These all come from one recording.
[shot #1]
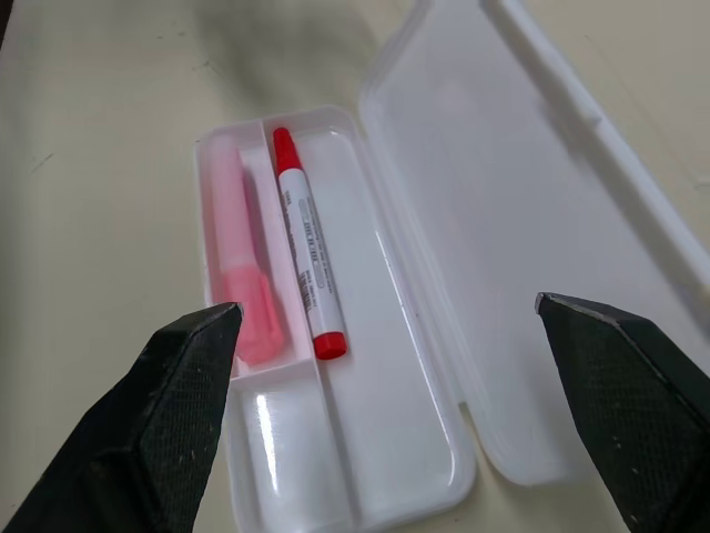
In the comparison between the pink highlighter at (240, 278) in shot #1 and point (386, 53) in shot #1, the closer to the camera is the pink highlighter at (240, 278) in shot #1.
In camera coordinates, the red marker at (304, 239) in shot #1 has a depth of 20.9 cm.
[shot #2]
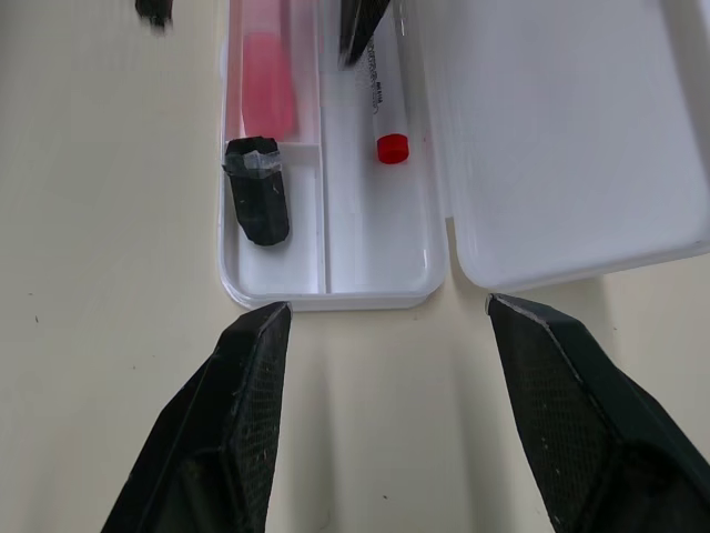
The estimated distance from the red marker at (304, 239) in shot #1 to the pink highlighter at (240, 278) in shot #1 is 3.6 cm.
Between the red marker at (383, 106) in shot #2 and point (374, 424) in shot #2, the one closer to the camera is point (374, 424) in shot #2.
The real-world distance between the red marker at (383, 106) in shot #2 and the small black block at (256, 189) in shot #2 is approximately 6.9 cm.
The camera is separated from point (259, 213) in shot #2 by 15.9 cm.
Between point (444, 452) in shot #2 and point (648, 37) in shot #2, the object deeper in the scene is point (444, 452) in shot #2.
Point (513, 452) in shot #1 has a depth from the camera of 15.8 cm.
